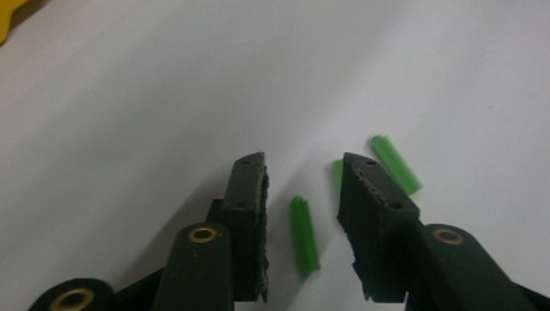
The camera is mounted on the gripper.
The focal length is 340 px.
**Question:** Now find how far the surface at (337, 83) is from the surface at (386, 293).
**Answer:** approx. 0.092 meters

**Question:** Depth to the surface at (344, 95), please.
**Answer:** approx. 0.142 meters

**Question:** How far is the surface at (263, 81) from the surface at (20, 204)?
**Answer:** approx. 0.100 meters

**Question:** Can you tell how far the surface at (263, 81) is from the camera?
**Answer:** approx. 0.142 meters

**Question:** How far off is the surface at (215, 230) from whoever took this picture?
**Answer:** approx. 0.070 meters

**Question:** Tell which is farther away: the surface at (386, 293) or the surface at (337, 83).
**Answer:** the surface at (337, 83)

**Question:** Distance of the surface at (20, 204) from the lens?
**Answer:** approx. 0.116 meters

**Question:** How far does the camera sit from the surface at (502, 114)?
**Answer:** approx. 0.145 meters

